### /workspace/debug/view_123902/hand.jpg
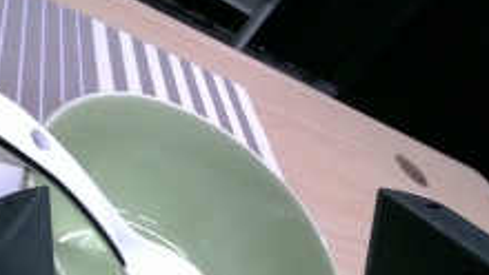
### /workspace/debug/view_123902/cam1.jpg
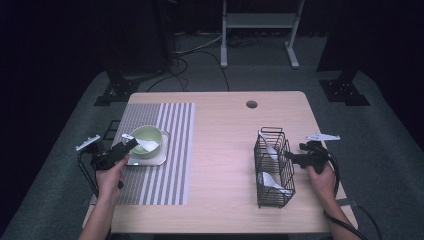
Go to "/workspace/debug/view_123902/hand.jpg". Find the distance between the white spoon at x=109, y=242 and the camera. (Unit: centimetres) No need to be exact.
15
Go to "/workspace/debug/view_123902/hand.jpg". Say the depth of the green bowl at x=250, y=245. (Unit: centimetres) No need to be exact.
21
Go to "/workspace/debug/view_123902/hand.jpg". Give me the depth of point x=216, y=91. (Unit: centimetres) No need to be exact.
41
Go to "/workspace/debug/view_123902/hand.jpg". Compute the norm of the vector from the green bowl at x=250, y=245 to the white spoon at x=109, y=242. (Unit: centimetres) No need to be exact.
8
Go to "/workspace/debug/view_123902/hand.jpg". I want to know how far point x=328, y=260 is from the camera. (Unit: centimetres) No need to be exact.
19
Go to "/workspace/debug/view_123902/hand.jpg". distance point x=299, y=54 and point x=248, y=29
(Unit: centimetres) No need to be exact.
59
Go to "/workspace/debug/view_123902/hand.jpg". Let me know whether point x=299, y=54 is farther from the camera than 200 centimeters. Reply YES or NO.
YES
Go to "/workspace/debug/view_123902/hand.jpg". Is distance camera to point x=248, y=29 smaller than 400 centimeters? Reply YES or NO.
YES
